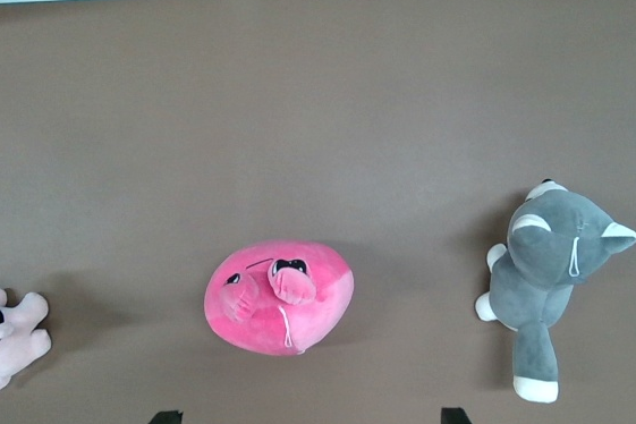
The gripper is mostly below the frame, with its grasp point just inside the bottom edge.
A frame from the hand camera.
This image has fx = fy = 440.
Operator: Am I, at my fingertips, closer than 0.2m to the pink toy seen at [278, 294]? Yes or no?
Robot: No
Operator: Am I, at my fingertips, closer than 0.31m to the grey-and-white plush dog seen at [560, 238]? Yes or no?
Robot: No
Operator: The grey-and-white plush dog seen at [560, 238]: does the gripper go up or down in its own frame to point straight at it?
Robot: Up
